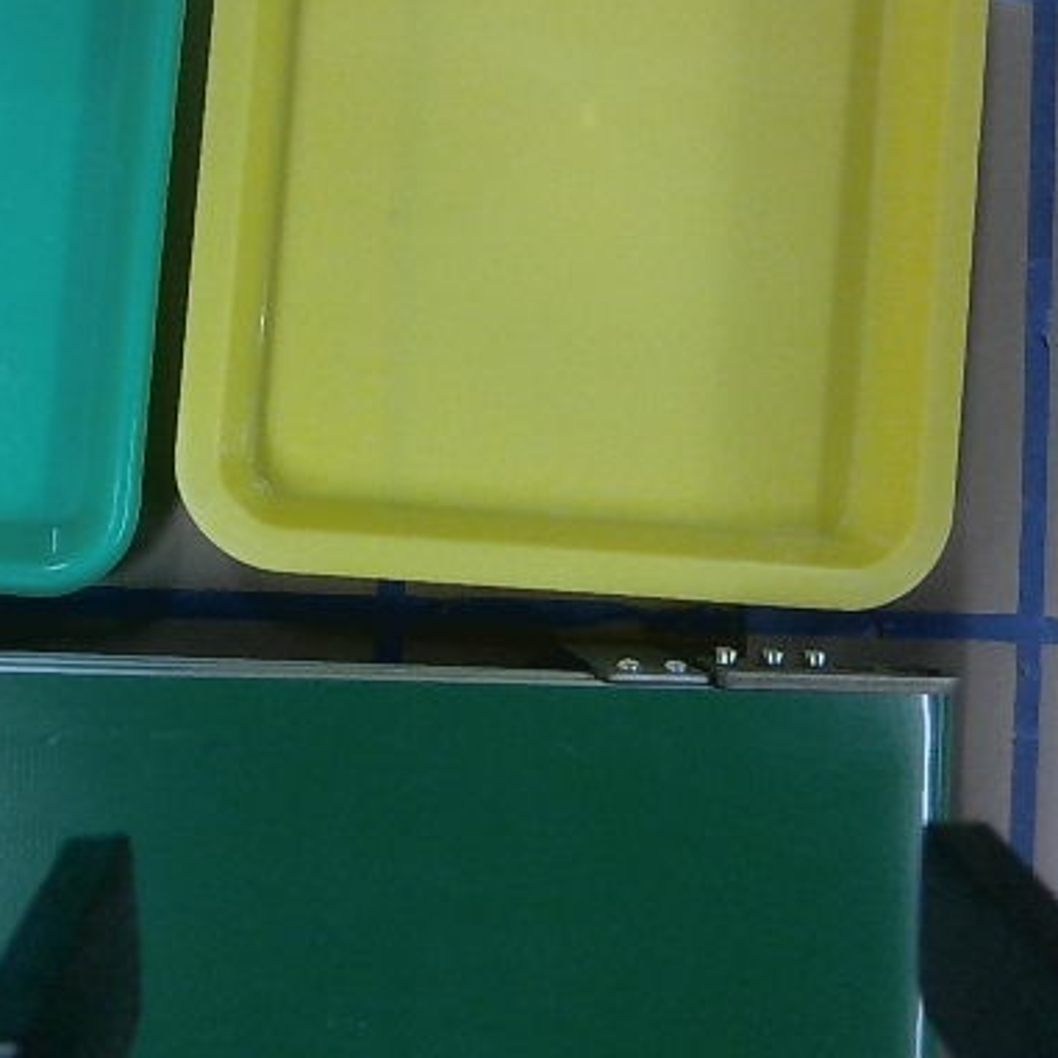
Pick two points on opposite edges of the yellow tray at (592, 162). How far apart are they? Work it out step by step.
Actual size ~ 26.1 cm
Edges: (208, 120), (973, 171)
Apparent size = sqrt((973 - 208)**2 + (171 - 120)**2) = 767 px
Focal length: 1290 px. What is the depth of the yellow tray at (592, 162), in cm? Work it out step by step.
Distance from the camera = focal length * actual size / apparent size = 1290 * 26.1 / 767 = 43.9 cm
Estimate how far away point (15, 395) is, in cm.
43.4
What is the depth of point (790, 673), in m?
0.395
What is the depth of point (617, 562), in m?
0.429
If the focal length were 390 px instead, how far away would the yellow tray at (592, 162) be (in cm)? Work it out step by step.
Distance from the camera = focal length * actual size / apparent size = 390 * 26.1 / 767 = 13.3 cm
